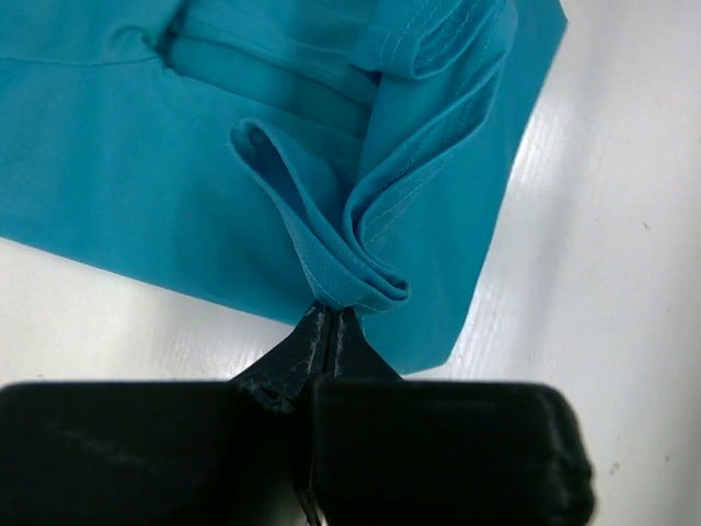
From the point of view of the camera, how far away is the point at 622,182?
0.277m

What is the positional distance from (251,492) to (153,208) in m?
0.220

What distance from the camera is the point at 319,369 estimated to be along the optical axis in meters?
0.090

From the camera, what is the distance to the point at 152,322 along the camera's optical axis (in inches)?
9.64

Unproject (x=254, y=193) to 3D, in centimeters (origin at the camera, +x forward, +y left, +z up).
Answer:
(23.9, 5.3, 4.1)

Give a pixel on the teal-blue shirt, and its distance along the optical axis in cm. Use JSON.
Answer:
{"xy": [110, 164], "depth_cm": 23.1}

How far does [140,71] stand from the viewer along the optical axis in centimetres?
22.9

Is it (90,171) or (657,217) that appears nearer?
(90,171)

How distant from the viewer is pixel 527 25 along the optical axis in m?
0.249

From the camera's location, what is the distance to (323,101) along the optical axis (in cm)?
24.1

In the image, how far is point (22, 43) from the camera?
8.77 inches

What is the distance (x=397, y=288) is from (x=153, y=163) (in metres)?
0.164

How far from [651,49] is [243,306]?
0.995 ft

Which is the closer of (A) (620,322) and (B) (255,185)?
(B) (255,185)

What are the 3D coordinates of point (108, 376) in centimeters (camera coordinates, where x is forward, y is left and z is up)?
(24.4, 13.8, -6.2)

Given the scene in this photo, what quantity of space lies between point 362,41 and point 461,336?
0.179m

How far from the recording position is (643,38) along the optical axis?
273 mm
